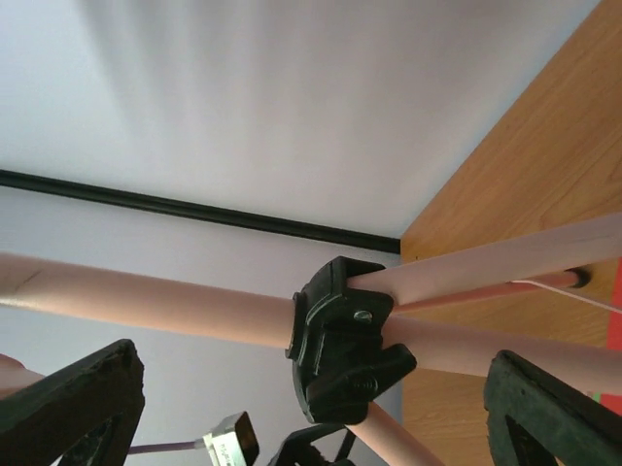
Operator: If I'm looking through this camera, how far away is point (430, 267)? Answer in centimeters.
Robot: Maybe 12.6 centimeters.
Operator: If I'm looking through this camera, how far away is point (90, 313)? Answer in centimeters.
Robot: Maybe 12.8 centimeters.
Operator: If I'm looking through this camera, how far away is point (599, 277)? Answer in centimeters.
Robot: Maybe 34.2 centimeters.
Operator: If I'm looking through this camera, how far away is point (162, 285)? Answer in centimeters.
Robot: Maybe 13.5 centimeters.
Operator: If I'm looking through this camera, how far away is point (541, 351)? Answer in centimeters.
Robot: Maybe 15.2 centimeters.
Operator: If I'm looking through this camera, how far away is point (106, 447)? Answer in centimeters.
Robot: Maybe 7.7 centimeters.
